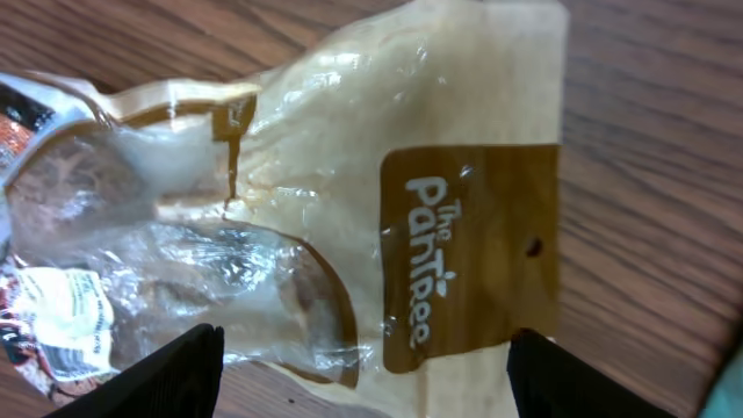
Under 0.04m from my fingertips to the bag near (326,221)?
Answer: nope
